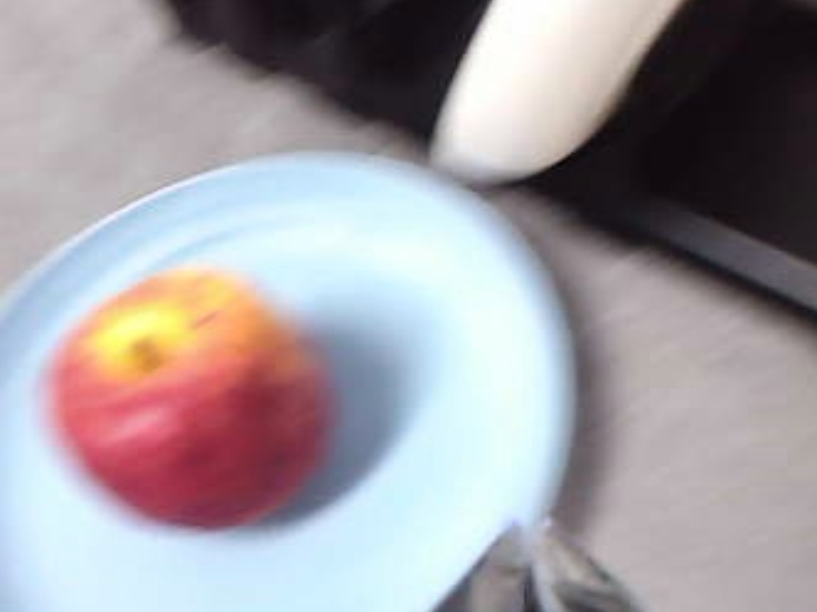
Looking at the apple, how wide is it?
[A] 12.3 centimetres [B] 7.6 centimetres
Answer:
[B] 7.6 centimetres
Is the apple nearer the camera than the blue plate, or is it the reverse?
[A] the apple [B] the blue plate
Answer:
[A] the apple
